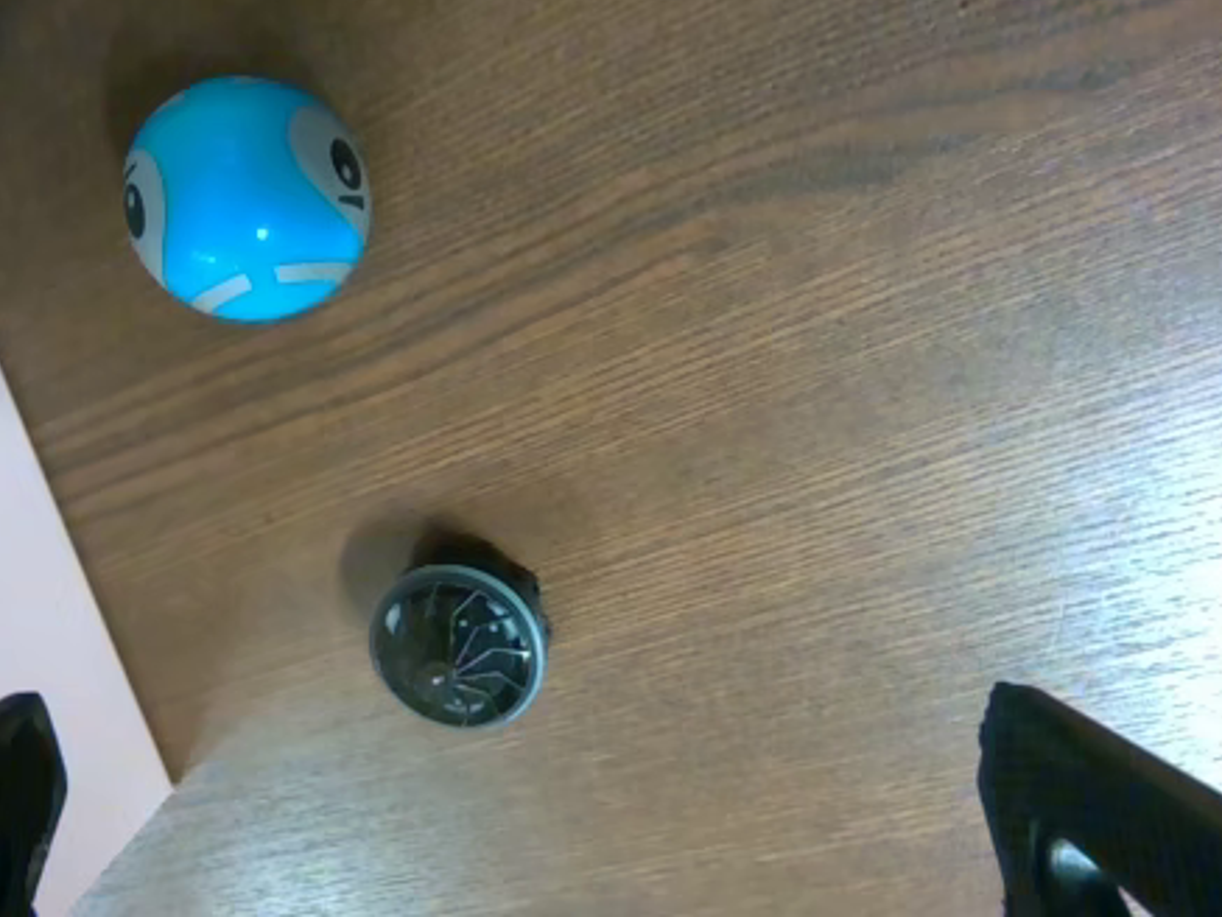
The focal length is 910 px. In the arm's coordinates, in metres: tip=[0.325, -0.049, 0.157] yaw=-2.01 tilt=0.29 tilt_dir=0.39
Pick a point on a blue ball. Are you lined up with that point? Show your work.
Blue ball: pixel (244, 166)
Where the gripper would land: (628, 397)
Offset right in the image ≈ -0.084 m
Offset up in the image ≈ 0.062 m
Image right, in the arm's axes = (cos(yaw), sin(yaw)) = (cos(-2.01), sin(-2.01)) = (-0.425, -0.905)
Image up, in the arm's axes = (-sin(yaw), cos(yaw)) = (0.905, -0.425)
Move = offset right · image right + offset up · image up = -0.084 · (-0.425, -0.905) + 0.062 · (0.905, -0.425) = (0.092, 0.050) m
New position = tip + move = (0.325, -0.049) + (0.092, 0.050) = (0.417, 0.001) m
Length of the move = √(0.092² + 0.050²) = 0.105 m
Lined up (within 0.02 m)? 0.105 ≥ 0.02, so no
